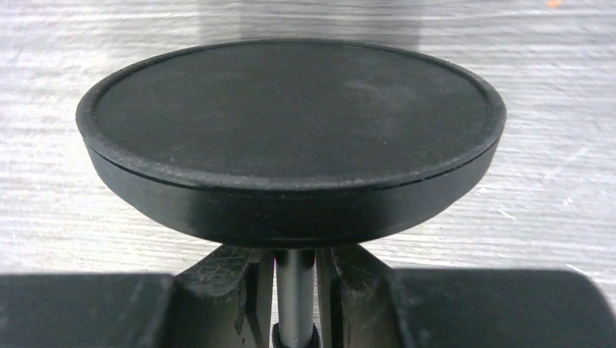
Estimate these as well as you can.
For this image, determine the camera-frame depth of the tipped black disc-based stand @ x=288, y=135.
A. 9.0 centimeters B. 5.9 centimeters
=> A
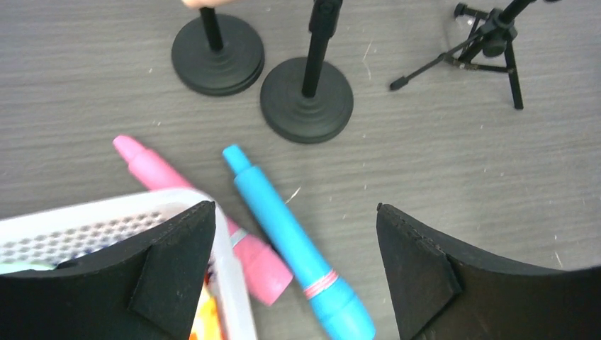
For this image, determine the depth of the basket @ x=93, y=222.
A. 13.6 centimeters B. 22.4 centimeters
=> B
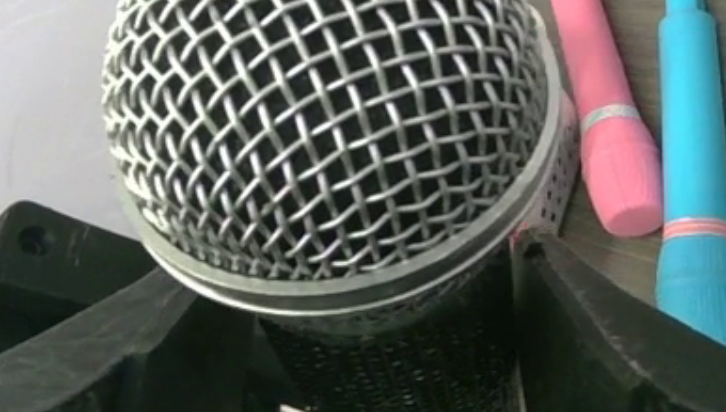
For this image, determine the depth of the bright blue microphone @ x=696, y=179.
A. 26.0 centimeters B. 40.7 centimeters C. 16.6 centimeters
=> B
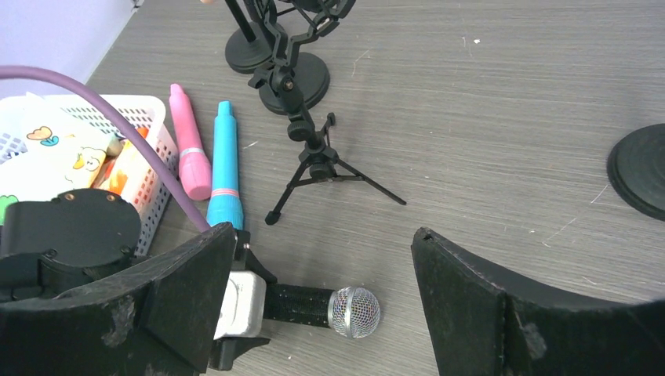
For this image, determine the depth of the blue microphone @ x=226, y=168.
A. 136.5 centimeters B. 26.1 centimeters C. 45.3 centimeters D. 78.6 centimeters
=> C
